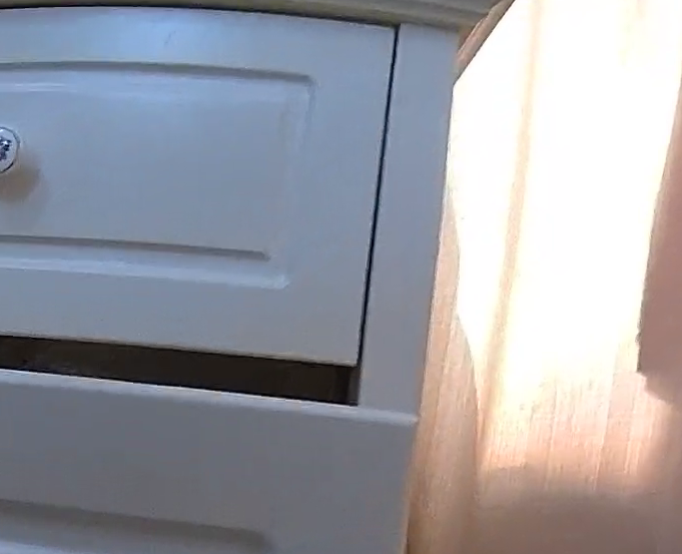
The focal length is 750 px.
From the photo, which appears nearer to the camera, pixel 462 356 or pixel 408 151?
pixel 408 151

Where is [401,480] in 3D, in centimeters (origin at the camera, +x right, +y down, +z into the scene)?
(1.7, 5.7, 20.4)

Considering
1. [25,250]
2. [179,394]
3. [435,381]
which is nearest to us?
[179,394]

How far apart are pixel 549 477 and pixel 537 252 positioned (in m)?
0.280

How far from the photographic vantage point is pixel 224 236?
389 mm

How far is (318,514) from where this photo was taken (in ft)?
0.662

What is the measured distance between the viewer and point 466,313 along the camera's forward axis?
0.856 m

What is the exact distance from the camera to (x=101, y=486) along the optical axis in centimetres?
19.7

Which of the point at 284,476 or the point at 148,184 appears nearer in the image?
the point at 284,476

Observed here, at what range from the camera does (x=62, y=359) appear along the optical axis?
16.04 inches

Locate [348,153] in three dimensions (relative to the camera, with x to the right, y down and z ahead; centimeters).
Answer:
(0.3, -6.7, 39.8)

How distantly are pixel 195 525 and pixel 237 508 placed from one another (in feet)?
0.044

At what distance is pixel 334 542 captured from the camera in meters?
0.202

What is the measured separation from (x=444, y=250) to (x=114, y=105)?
518 mm

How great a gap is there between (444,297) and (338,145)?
18.29 inches

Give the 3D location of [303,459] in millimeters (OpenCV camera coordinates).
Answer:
(-10, 50, 202)

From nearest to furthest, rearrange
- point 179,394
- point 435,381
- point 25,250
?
1. point 179,394
2. point 25,250
3. point 435,381

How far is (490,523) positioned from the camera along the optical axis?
856 millimetres

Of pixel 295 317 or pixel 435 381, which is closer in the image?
pixel 295 317

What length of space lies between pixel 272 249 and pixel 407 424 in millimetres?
200

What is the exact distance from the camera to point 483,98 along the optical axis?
0.889 meters

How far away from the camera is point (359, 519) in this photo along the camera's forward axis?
0.203 meters

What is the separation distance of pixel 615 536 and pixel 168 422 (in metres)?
0.824
